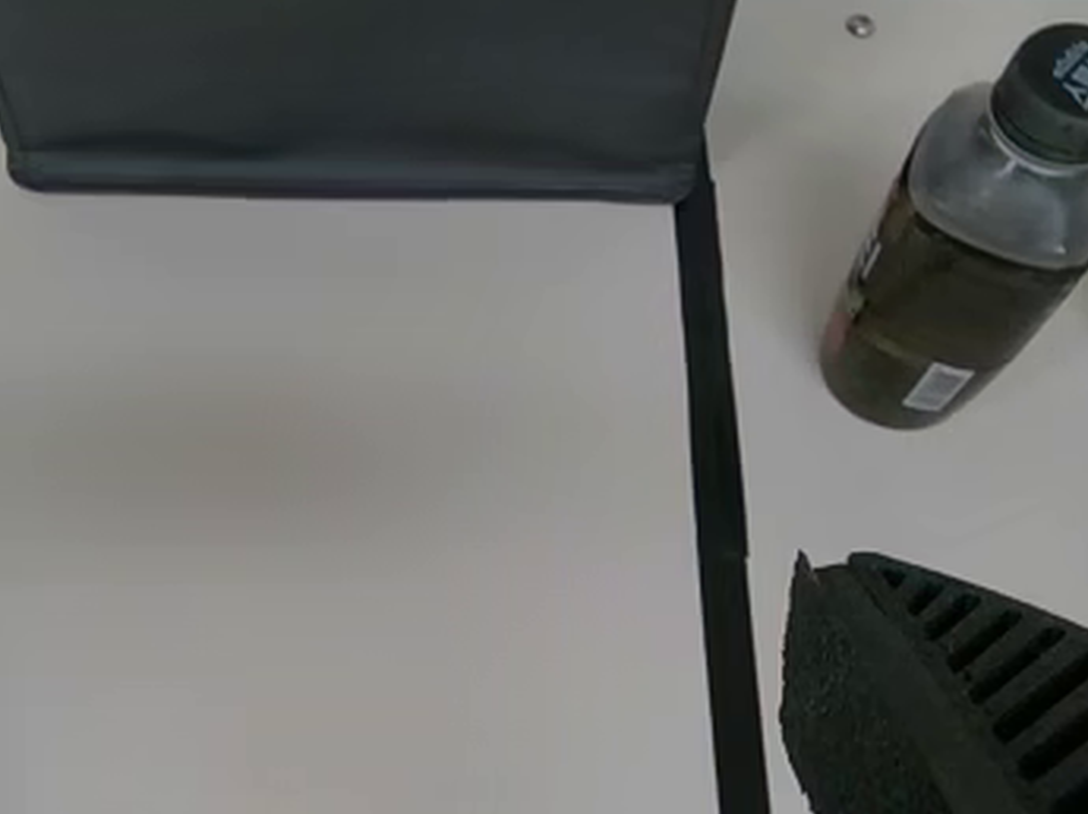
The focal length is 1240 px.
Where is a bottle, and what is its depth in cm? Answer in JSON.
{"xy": [1004, 200], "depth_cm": 38.2}
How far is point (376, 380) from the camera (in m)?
0.504
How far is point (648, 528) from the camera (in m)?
0.477
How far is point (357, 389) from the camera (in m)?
0.501
